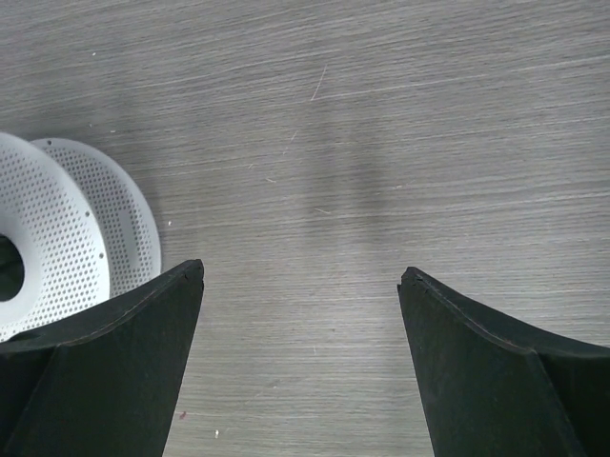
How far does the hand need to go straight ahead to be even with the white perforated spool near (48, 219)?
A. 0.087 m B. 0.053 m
A
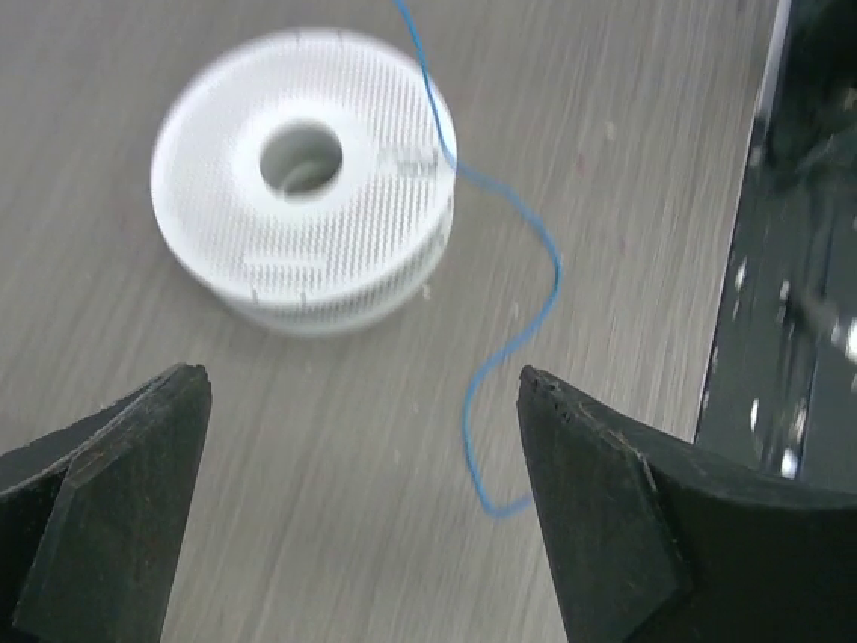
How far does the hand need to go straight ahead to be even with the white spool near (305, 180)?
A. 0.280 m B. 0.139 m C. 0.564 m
A
